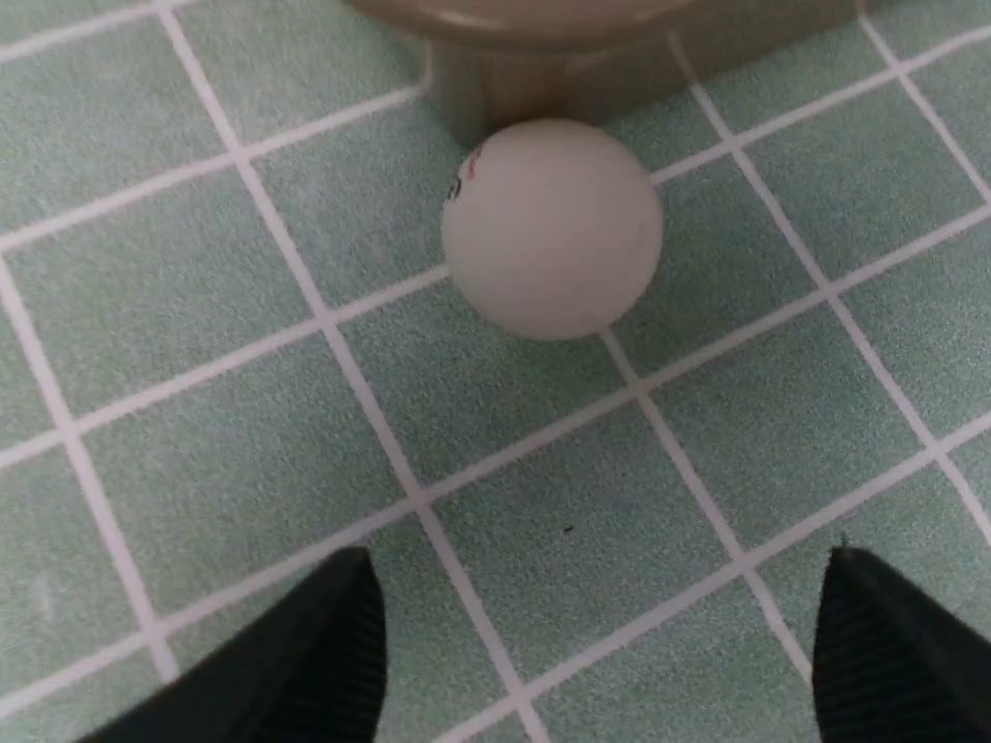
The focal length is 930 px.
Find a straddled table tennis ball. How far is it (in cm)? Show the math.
Position in the image: (553, 207)
Opposite edges: (442, 229), (662, 229)
Size in the image = 662 − 442 = 220 px
Physical size ≈ 3.9 cm
Depth = focal length × physical size / size in the image = 930 × 3.9 / 220 = 16.5 cm
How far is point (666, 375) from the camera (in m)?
0.189
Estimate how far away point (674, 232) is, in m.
0.201
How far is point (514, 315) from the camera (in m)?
0.166
